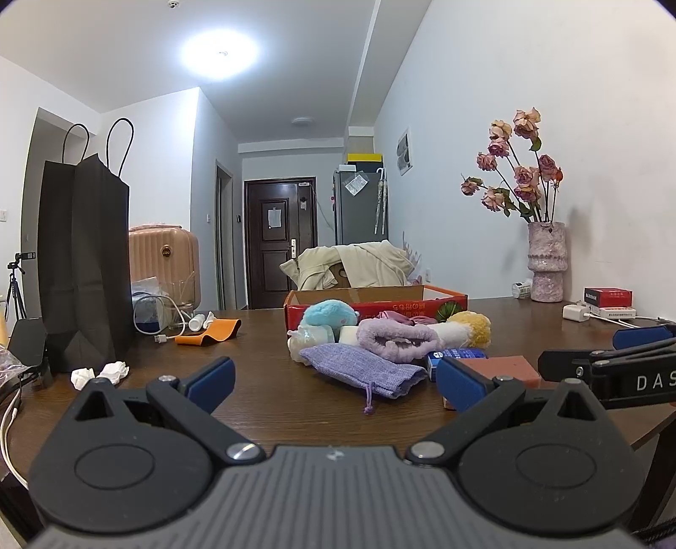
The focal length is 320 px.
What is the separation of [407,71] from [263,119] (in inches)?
87.54

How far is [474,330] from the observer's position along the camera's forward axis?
0.414 m

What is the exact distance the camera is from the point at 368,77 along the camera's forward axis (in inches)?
100.11

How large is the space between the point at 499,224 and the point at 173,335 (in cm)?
124.7

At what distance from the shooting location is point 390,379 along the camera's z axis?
1.027ft

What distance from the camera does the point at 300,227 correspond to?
4.984m

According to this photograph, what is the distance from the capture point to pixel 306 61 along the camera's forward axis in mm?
2415

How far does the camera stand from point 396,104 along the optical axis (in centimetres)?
254.2

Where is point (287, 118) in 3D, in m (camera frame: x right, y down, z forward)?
(-0.654, -2.151, 3.733)

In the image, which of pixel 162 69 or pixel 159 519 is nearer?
pixel 159 519

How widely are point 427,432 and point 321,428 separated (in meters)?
0.093

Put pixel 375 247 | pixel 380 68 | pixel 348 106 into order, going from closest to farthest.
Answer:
pixel 375 247
pixel 380 68
pixel 348 106

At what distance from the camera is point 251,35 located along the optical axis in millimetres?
1904

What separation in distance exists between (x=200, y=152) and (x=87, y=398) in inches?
134.67

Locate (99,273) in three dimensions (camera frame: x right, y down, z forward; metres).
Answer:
(-0.337, -0.013, 0.356)

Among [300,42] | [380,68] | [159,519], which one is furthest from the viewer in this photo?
[380,68]

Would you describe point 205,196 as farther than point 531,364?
Yes

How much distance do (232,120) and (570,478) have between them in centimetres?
440.0

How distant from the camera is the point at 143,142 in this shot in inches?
102.49

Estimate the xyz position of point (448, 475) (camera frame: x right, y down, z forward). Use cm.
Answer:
(2.2, 3.8, 5.0)

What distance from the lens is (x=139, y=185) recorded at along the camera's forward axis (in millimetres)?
2643

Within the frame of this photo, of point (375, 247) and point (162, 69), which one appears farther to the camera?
point (162, 69)

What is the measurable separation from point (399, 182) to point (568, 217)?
214.3 cm
